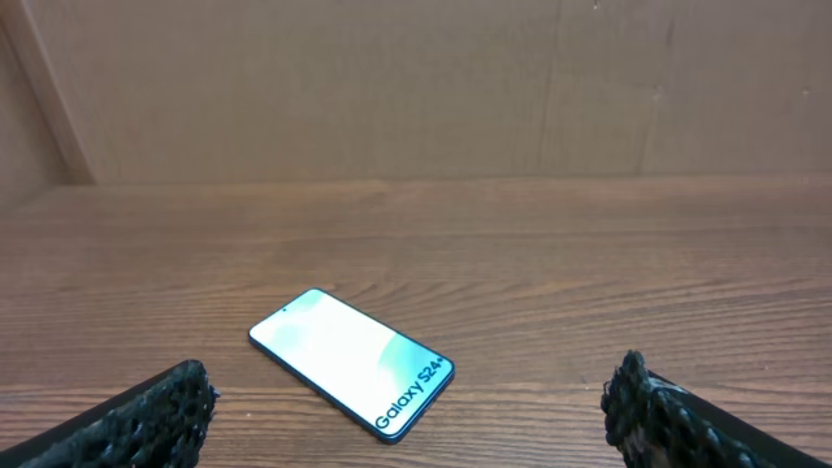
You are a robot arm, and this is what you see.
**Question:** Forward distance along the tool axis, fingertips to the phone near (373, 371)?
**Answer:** approx. 15.6cm

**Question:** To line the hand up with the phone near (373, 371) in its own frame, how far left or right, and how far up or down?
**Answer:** left 3.0cm; down 14.7cm

